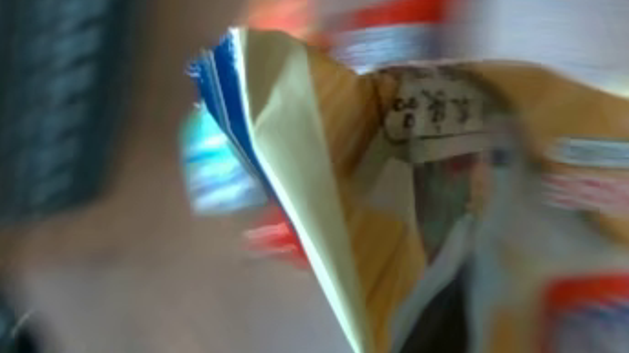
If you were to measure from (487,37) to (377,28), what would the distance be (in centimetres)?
5.5

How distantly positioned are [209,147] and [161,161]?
147 mm

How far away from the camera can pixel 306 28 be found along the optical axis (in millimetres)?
392

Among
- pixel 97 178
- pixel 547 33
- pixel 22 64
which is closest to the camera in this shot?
pixel 547 33

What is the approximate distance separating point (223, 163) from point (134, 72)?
0.242 m

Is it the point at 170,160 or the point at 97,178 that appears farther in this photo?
the point at 97,178

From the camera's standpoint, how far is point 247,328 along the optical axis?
0.422m

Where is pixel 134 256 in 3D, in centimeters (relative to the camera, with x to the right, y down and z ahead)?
(-16.7, 7.6, 56.7)

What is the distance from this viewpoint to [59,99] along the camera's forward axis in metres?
0.588

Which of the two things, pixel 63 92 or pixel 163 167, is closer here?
pixel 163 167

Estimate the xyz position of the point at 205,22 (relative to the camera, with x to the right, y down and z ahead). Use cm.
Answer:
(-8.6, -12.3, 48.8)

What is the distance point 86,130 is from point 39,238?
0.783 ft

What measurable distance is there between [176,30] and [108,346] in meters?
0.317

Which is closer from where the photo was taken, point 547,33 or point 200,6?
point 547,33

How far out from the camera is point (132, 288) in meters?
0.567

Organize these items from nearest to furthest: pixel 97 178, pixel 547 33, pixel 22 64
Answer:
pixel 547 33
pixel 22 64
pixel 97 178

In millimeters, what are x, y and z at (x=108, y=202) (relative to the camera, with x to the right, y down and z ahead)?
(-206, 27, 617)

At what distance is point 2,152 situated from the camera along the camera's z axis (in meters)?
0.573

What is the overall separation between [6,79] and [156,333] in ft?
0.864

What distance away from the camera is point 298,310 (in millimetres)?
380

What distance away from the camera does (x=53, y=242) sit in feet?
2.413

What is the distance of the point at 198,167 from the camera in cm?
41.3

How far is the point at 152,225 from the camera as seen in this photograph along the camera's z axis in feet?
1.773
